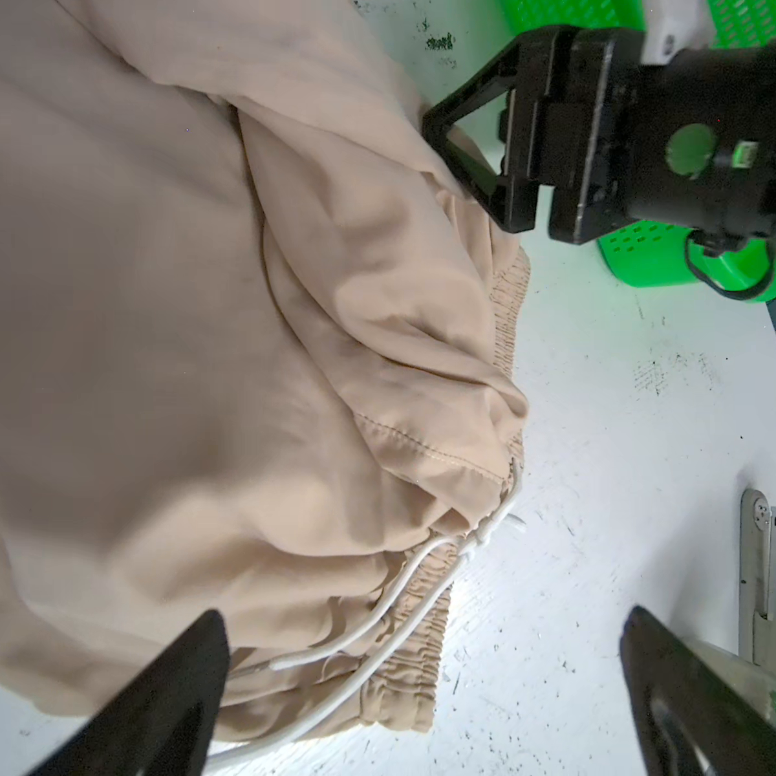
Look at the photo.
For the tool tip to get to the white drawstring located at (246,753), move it 7 cm left, 13 cm down and 4 cm forward.
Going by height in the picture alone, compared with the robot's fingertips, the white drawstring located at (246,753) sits lower.
